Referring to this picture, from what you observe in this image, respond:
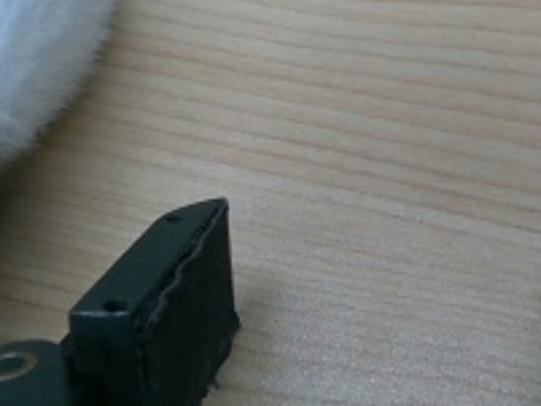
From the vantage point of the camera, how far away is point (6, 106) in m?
0.121

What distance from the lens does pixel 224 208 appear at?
0.090 meters

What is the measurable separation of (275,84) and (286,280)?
4.6 centimetres

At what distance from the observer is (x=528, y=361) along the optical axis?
103 millimetres

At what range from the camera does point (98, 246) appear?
128mm

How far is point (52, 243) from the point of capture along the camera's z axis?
0.129 m

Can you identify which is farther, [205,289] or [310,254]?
[310,254]

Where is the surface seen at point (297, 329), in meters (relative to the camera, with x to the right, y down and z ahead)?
(0.006, 0.024, 0.114)

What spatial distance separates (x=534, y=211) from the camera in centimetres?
11.5

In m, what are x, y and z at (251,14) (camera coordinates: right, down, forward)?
(-0.004, -0.047, 0.147)

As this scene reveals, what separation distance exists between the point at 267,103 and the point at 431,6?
1.91 inches

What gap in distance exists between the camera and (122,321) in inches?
2.59

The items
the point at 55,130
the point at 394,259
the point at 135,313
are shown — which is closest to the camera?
the point at 135,313

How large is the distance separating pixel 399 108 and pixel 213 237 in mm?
64

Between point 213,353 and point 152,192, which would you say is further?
point 152,192

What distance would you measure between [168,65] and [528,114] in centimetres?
8.4

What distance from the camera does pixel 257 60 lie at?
13.9 centimetres

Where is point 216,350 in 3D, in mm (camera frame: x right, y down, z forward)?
(-7, 21, 87)

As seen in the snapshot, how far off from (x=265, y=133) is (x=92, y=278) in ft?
0.153

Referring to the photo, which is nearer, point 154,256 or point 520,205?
point 154,256

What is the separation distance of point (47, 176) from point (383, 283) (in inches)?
3.02

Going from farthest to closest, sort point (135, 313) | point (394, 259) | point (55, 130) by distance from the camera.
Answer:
point (55, 130) → point (394, 259) → point (135, 313)

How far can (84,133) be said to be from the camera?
0.140 metres
